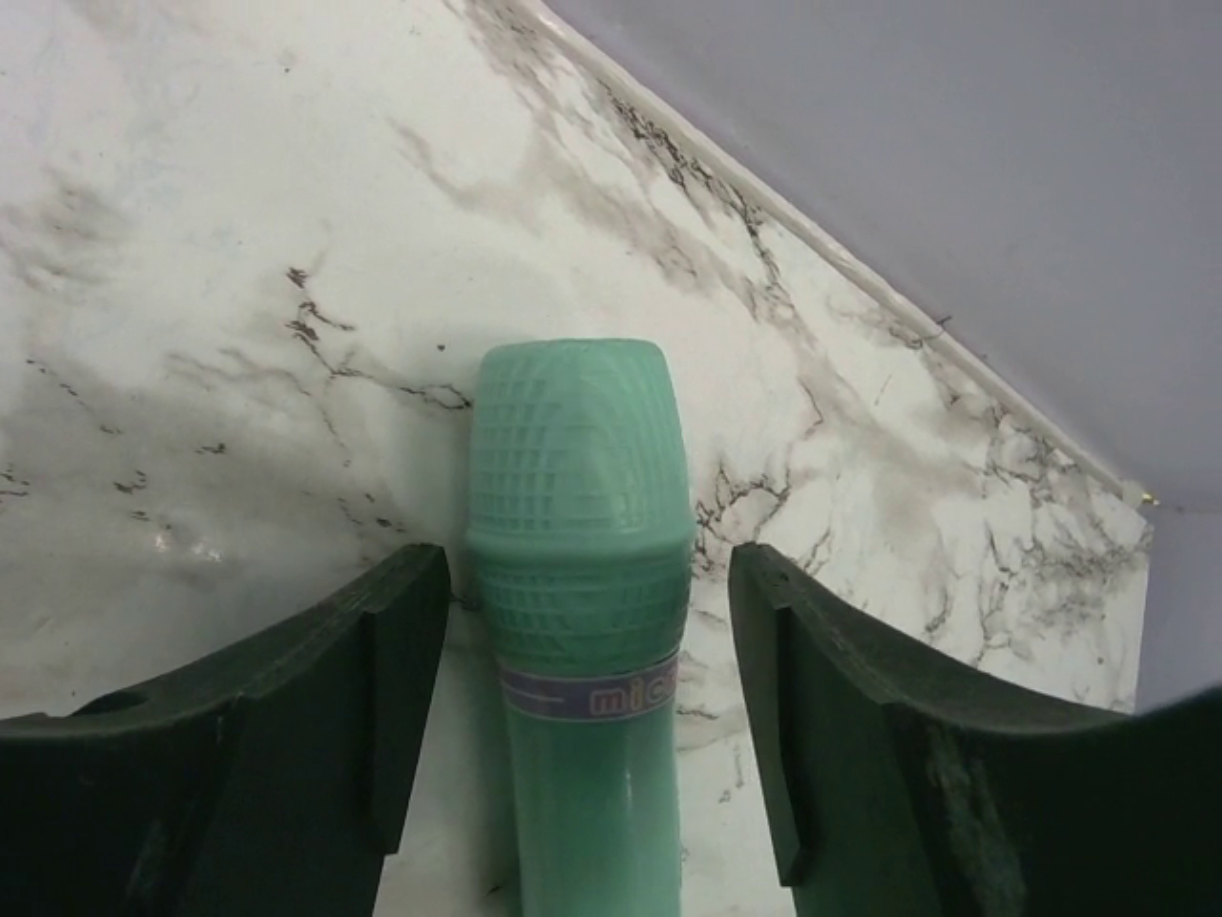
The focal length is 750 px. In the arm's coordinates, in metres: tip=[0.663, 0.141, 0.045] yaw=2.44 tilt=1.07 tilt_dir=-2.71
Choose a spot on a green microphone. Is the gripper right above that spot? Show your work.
Green microphone: at (583, 524)
Going straight down, the gripper lands at: (585, 561)
Offset right in the image ≈ -0.014 m
Offset up in the image ≈ 0.008 m
Image right, in the arm's axes = (cos(yaw), sin(yaw)) = (cos(2.44), sin(2.44)) = (-0.764, 0.645)
Image up, in the arm's axes = (-sin(yaw), cos(yaw)) = (-0.645, -0.764)
Move = offset right * image right + offset up * image up = -0.014 * (-0.764, 0.645) + 0.008 * (-0.645, -0.764) = (0.006, -0.015) m
New position = tip + move = (0.663, 0.141) + (0.006, -0.015) = (0.669, 0.126) m
Length of the move = sqrt(0.006^2 + (-0.015)^2) = 0.016 m
Lined up (within 0.02 m)? 0.016 < 0.02, so yes
